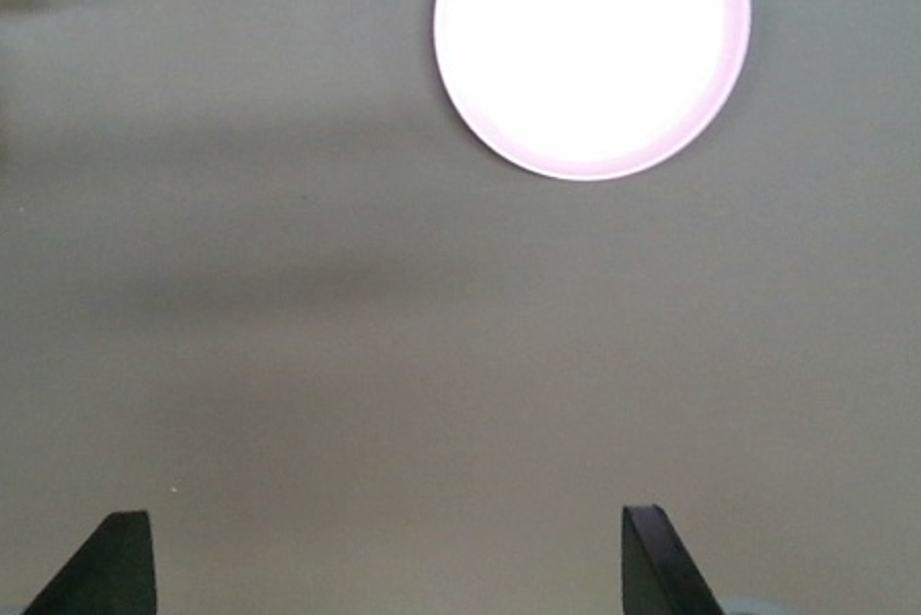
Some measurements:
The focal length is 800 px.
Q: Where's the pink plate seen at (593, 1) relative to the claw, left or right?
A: right
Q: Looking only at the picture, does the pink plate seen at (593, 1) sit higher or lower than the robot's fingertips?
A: higher
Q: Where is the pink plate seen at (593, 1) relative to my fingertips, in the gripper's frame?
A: right 0.112 meters / up 0.166 meters / forward 0.367 meters
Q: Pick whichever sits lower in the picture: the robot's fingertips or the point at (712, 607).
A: the point at (712, 607)
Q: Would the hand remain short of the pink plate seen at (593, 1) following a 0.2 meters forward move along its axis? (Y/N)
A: Y
